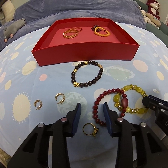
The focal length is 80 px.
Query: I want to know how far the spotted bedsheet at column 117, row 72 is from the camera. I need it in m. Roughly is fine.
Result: I'd estimate 0.16 meters.
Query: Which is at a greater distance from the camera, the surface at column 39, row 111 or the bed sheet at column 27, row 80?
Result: Looks like the bed sheet at column 27, row 80.
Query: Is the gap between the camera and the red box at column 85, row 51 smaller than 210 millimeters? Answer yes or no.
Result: yes
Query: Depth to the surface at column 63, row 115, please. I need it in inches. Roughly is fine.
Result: That's 5 inches.
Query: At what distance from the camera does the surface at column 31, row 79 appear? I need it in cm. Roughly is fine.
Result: 16 centimeters, roughly.
